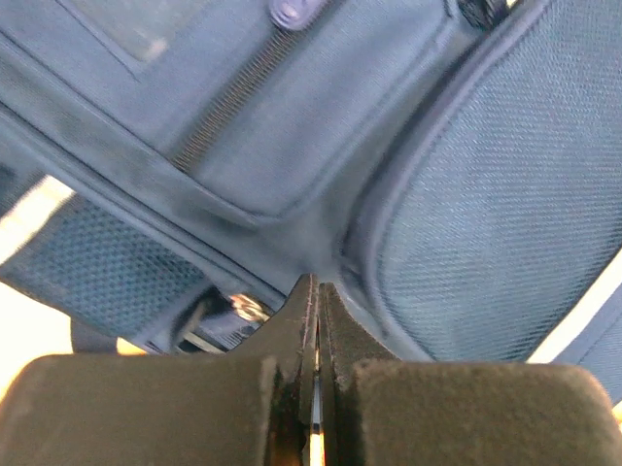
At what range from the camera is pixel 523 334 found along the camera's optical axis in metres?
0.190

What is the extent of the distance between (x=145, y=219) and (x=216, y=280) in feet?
0.127

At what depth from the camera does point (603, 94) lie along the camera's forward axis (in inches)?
6.62

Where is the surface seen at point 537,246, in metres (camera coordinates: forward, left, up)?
(0.180, -0.099, -0.006)

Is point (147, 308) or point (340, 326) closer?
point (340, 326)

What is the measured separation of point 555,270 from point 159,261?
175 millimetres

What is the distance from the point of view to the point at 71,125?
0.159 metres

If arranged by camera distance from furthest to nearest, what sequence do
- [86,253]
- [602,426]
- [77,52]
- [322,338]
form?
1. [86,253]
2. [77,52]
3. [322,338]
4. [602,426]

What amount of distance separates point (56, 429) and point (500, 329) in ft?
0.624

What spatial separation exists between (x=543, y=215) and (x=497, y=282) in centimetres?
3.5

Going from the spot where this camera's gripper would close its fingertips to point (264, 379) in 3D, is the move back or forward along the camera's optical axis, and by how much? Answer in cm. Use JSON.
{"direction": "back", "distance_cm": 11.4}

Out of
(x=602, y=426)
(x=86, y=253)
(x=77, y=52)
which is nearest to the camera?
(x=602, y=426)

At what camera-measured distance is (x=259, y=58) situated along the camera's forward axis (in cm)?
16.5

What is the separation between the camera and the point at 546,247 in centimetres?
18.1

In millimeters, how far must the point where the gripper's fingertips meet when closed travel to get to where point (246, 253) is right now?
47

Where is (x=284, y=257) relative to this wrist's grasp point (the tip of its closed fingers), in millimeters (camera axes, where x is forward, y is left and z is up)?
(35, 14, 9)

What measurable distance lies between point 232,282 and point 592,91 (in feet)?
0.556

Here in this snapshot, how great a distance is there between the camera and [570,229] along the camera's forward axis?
7.16 inches

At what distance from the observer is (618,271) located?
190 millimetres

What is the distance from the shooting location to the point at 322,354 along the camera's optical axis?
3.29 inches

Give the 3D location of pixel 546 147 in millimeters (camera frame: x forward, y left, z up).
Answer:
(169, -97, 35)

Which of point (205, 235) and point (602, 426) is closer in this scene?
point (602, 426)

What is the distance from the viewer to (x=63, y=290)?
0.177m

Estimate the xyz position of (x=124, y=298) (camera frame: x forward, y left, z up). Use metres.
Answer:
(0.182, 0.080, -0.028)

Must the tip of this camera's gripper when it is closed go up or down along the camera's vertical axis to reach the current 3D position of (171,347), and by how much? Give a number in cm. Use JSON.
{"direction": "down", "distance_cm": 3.2}

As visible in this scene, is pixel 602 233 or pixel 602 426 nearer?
pixel 602 426

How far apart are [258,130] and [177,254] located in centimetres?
6.3
